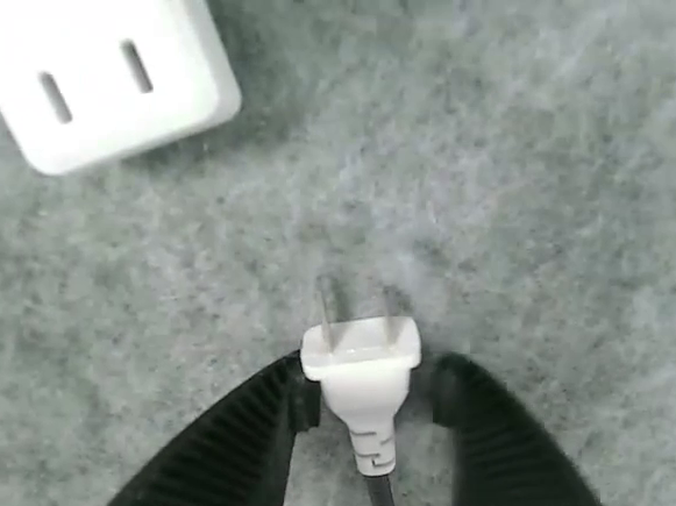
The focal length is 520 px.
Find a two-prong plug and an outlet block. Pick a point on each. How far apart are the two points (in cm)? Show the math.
Two-prong plug: pixel (361, 362), depth ≈ 10.5 cm
Outlet block: pixel (102, 83), depth ≈ 7.1 cm
Offset across the image ≈ 5.5 cm
Depth offset = 10.5 − 7.1 = 3.4 cm
Total distance = √(offset across the image² + depth offset²) = √(5.5² + 3.4²) = 6.5 cm
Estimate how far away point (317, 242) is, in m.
0.11
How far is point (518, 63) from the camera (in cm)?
9.9
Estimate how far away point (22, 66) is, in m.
0.07
